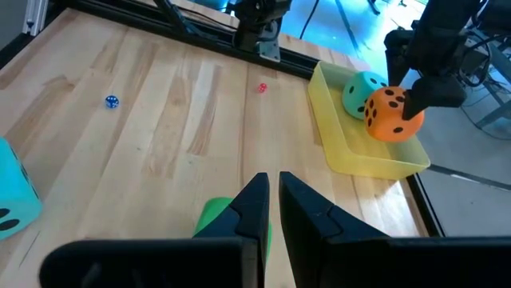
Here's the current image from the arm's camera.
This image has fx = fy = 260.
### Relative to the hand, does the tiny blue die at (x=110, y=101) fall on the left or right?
left

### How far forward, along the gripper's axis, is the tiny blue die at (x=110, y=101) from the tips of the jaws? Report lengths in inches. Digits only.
11.6

